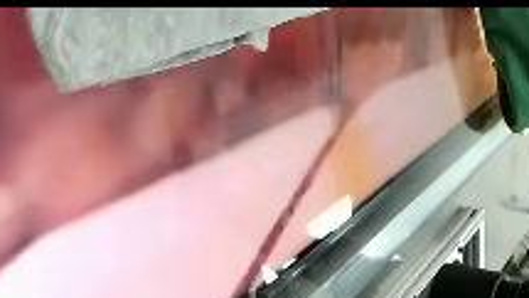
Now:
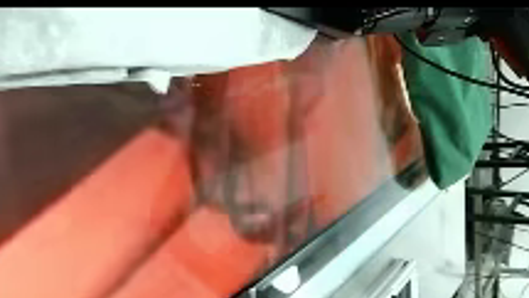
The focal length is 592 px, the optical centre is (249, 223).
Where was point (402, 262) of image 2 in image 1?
[470, 210]
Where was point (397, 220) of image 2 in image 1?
[466, 167]
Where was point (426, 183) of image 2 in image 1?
[499, 124]
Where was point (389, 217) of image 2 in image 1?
[459, 165]
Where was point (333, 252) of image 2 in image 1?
[399, 206]
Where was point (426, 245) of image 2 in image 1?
[496, 190]
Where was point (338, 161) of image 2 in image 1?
[406, 109]
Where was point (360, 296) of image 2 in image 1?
[426, 249]
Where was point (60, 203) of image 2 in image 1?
[121, 177]
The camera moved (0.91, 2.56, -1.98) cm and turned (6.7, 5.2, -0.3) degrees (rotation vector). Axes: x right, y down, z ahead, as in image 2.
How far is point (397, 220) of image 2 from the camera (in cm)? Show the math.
Same point in image 1: (466, 167)
Lens distortion: small
Without the rotation = (466, 167) rotated by (-6.7, -5.2, 0.3) degrees = (406, 238)
Disparity in y = 238 - 220 = 18 px
Pixels from centre = 238 - 223 = 15 px
Depth = (focal length × move down - pixels from centre × move ahead) / disparity = (592 × 2.56 - 15 × (-1.98)) / 18 = (1515.52 - (-29.7)) / 18 = 1545.22 / 18 = 85.8 cm
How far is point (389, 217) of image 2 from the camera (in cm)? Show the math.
Same point in image 1: (459, 165)
Lens distortion: small
Without the rotation = (459, 165) rotated by (-6.7, -5.2, 0.3) degrees = (400, 236)
Disparity in y = 236 - 217 = 19 px
Pixels from centre = 236 - 223 = 13 px
Depth = (focal length × move down - pixels from centre × move ahead) / disparity = (592 × 2.56 - 13 × (-1.98)) / 19 = (1515.52 - (-25.74)) / 19 = 1541.26 / 19 = 81.1 cm
